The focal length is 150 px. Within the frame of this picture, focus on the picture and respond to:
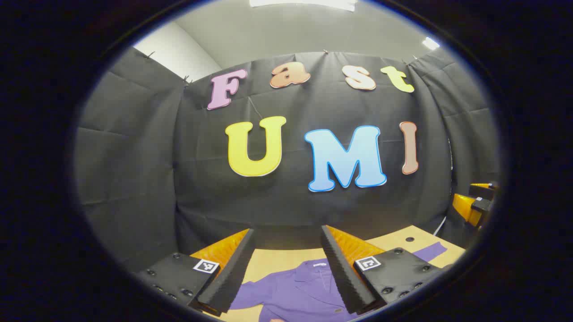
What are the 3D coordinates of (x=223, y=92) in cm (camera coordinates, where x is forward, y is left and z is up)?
(83.1, 44.7, 58.0)

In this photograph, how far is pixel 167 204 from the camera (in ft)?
2.32

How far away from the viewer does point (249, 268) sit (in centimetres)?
46.9

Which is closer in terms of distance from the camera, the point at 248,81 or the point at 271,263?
the point at 271,263

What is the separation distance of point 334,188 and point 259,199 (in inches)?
14.69

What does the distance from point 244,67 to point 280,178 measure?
1.00 metres

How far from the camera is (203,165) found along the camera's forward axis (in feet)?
2.50

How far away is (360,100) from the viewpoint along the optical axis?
668mm

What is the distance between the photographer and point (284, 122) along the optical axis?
0.73 m

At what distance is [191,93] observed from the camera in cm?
87.0

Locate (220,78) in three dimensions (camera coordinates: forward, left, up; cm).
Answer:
(85.3, 51.8, 77.3)

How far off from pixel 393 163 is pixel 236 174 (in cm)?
84.8

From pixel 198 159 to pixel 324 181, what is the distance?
2.430 feet

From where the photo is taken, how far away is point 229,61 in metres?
1.79

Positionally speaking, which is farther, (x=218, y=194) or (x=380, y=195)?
(x=218, y=194)

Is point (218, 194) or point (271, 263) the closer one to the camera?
point (271, 263)

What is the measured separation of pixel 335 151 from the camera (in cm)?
66.5

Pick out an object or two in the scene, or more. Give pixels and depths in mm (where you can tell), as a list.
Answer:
- purple garment (295, 290)
- wooden bench (277, 259): 551 mm
